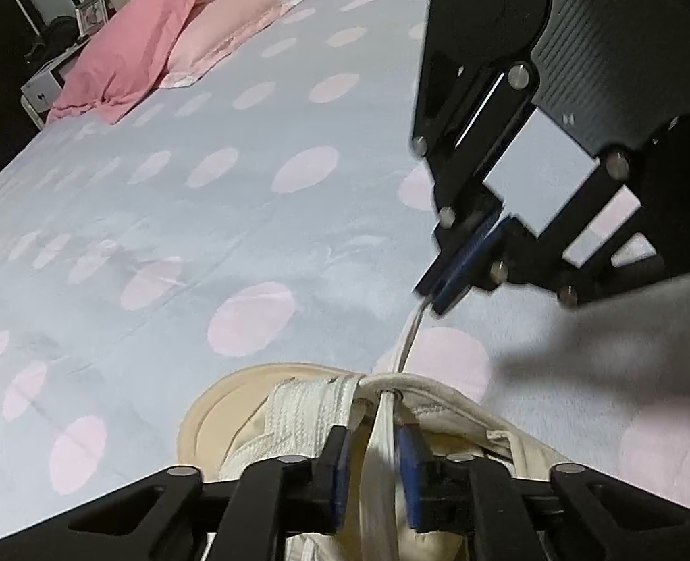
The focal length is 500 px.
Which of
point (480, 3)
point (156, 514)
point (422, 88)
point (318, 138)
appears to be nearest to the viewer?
point (156, 514)

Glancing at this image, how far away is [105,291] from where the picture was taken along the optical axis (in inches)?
19.54

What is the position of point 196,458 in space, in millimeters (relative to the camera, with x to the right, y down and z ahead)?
(-77, 89, 238)

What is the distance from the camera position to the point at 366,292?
0.351 m

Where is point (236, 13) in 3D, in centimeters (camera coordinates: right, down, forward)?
(-24.5, -58.9, 98.6)

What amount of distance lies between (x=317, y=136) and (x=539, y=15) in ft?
1.424

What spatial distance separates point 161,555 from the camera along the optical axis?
0.066 meters

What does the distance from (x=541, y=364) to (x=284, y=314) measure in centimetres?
18.4

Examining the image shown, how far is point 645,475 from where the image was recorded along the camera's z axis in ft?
0.661

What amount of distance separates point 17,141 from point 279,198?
2216 mm

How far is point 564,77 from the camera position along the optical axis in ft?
0.393

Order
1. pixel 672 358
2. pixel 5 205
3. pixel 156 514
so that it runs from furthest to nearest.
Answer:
pixel 5 205
pixel 672 358
pixel 156 514

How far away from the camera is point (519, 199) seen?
35.5 cm

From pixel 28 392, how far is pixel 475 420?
1.504ft

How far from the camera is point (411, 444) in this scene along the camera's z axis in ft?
0.422

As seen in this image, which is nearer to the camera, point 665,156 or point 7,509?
point 665,156

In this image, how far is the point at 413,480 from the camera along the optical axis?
0.111 meters

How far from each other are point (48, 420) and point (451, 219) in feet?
1.336

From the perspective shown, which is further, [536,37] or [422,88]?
[422,88]

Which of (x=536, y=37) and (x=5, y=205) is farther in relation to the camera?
(x=5, y=205)

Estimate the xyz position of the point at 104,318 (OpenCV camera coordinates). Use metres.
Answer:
(-0.238, 0.034, 0.459)

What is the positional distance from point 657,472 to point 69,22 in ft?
7.685

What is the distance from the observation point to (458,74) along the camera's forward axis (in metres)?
0.147
